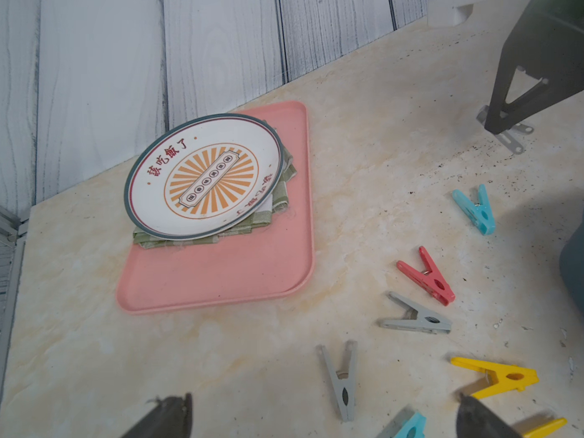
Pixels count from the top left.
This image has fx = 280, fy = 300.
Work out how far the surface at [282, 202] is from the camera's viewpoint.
About 32.7 centimeters.
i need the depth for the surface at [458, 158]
About 32.0 centimeters.
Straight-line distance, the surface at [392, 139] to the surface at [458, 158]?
About 8.1 centimeters.
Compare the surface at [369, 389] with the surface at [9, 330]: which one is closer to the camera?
The surface at [369, 389].
